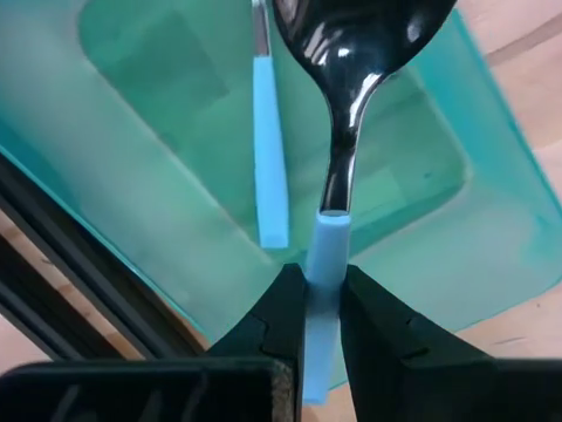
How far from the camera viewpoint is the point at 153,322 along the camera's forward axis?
0.719 feet

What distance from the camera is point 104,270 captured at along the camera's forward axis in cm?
20.1

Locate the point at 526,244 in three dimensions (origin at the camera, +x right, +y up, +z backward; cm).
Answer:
(12.4, -1.7, -18.9)

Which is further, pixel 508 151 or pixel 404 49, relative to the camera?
pixel 508 151

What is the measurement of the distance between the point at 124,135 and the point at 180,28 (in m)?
0.056

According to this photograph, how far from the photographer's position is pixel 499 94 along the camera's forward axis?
157 millimetres

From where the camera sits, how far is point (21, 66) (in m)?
0.168

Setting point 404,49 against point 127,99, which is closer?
point 404,49

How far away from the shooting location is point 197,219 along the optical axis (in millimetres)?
197

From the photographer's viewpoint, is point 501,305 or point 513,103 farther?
point 501,305

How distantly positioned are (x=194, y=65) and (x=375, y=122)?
0.268ft

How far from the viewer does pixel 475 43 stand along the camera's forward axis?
0.149 m

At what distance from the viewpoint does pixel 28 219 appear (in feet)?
0.611

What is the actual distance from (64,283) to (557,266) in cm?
27.3

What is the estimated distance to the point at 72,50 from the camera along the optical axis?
0.164 m

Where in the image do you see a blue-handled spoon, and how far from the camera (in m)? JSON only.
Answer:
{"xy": [344, 111], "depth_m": 0.083}

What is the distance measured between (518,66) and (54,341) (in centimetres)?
27.8

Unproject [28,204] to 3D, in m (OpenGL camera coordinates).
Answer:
(-0.120, 0.003, -0.181)
